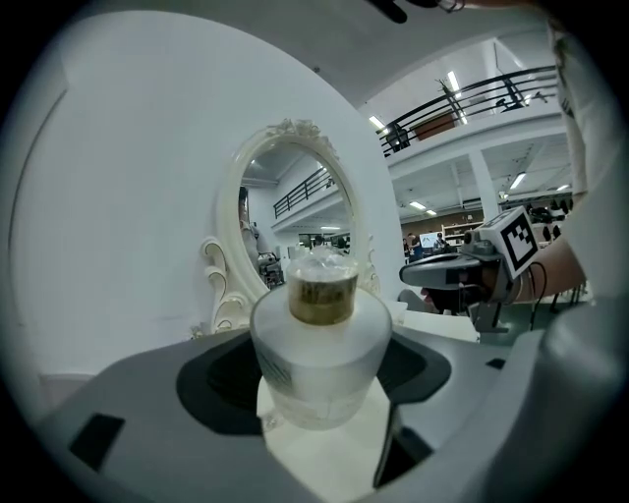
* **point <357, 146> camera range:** 28 in
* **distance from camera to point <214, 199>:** 11 in
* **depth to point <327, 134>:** 22 in
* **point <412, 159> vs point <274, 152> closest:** point <274, 152>
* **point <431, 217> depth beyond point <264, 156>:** 183 in
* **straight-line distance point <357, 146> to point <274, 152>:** 22 in
